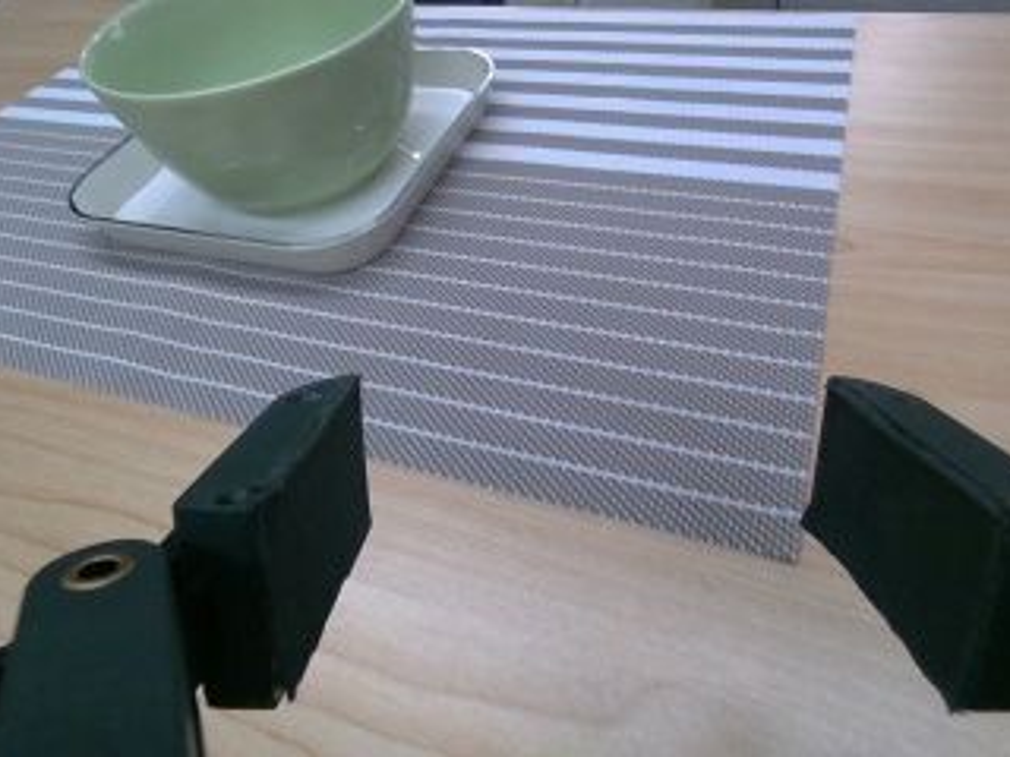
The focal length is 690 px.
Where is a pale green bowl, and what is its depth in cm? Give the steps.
Location: (254, 86)
Endpoints: (105, 105), (408, 105)
Apparent size = 408 - 105 = 303 px
Physical size: about 10.2 cm
Distance from the camera = focal length * physical size / apparent size = 690 * 10.2 / 303 = 23.2 cm
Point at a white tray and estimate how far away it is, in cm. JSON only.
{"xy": [130, 197], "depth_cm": 30.3}
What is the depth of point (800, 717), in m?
0.14
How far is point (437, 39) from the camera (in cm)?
37.9
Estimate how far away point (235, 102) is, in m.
0.22
